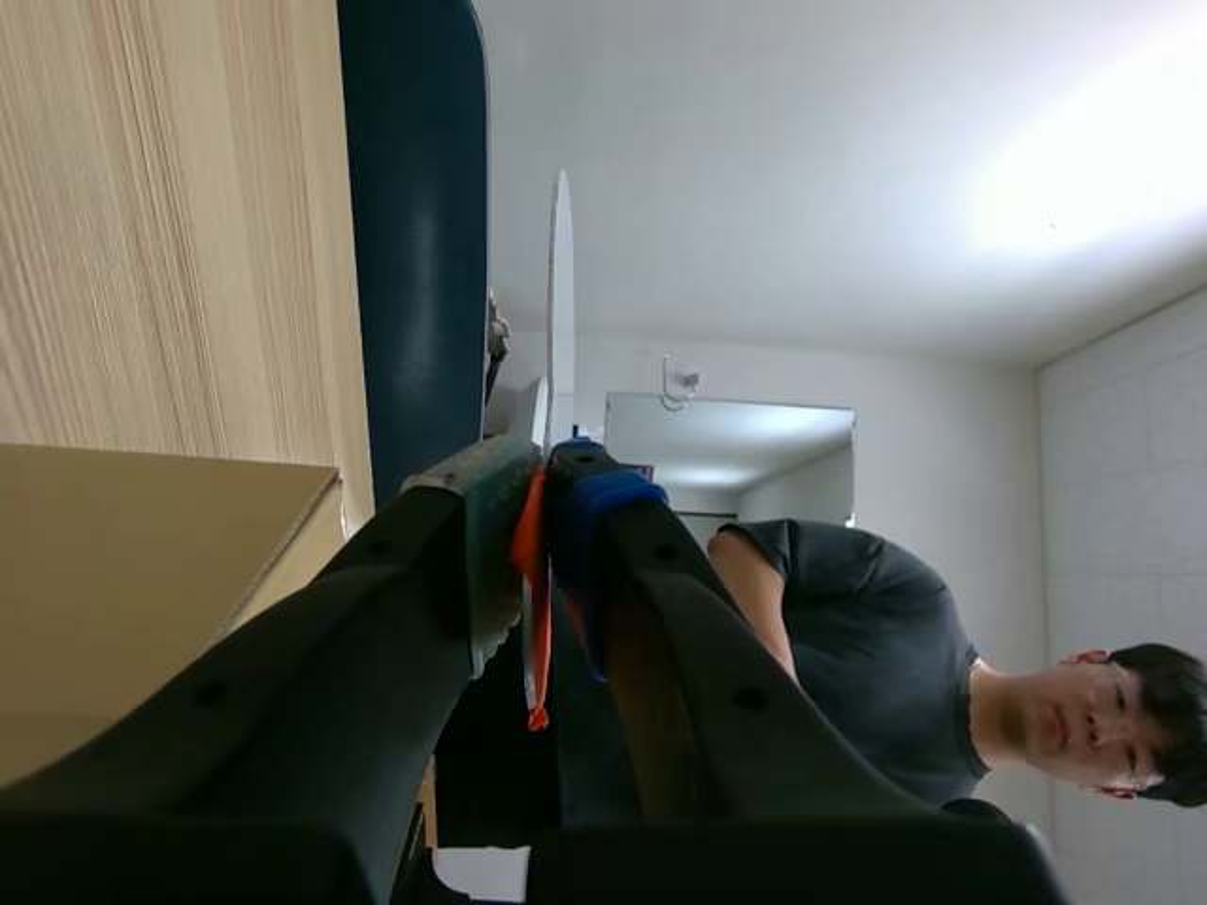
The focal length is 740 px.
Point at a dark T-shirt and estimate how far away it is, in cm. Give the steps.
Position in the image: (881, 651)
Edges: (817, 523), (955, 798)
Size in the image = √((955 − 817)² + (798 − 523)²) = 308 px
True size ≈ 39.5 cm
Depth = focal length × true size / size in the image = 740 × 39.5 / 308 = 94.9 cm
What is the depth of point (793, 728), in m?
0.063
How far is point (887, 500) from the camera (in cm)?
249.1
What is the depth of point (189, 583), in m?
0.163
